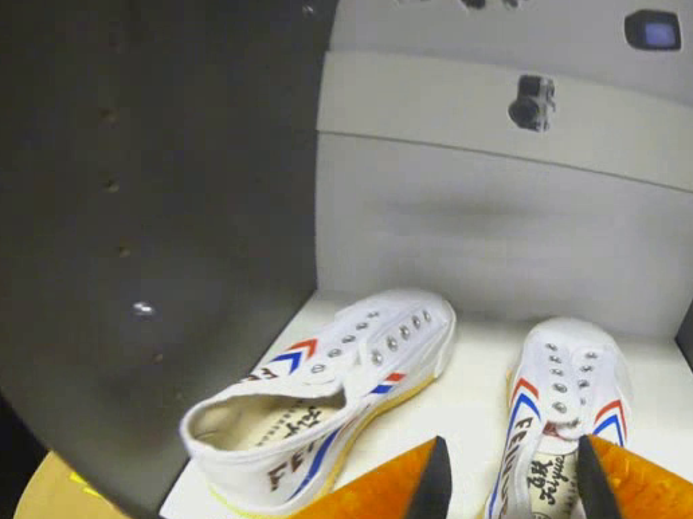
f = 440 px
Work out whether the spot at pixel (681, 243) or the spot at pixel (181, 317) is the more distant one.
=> spot at pixel (681, 243)
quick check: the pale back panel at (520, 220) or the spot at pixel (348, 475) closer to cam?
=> spot at pixel (348, 475)
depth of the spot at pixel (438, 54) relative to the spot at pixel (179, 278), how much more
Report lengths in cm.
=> 6.0
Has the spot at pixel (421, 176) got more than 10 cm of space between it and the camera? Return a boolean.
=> True
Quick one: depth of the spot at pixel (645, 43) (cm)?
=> 21.8
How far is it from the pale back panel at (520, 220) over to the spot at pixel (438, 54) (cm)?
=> 15.6
